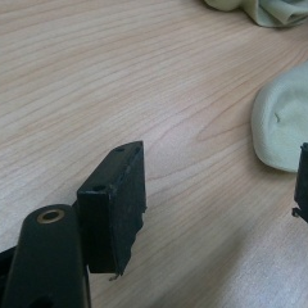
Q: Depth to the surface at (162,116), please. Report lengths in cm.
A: Looks like 14.2 cm.
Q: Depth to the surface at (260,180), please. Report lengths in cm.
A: Looks like 12.9 cm.
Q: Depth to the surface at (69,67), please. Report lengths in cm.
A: Looks like 15.0 cm.
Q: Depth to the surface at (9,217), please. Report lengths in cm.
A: Looks like 10.7 cm.
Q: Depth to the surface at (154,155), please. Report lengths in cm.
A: Looks like 12.9 cm.
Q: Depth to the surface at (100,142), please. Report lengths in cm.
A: Looks like 12.8 cm.
